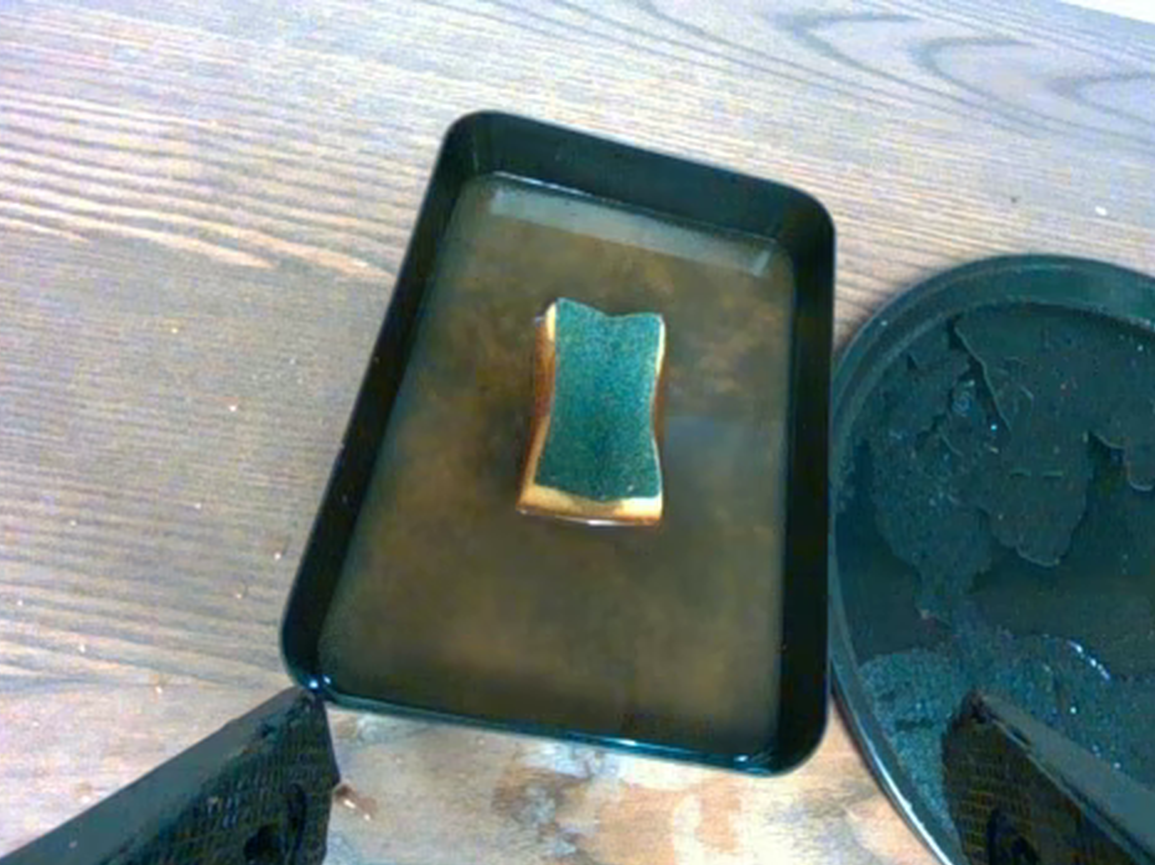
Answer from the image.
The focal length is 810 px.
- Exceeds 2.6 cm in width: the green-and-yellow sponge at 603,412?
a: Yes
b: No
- a: Yes
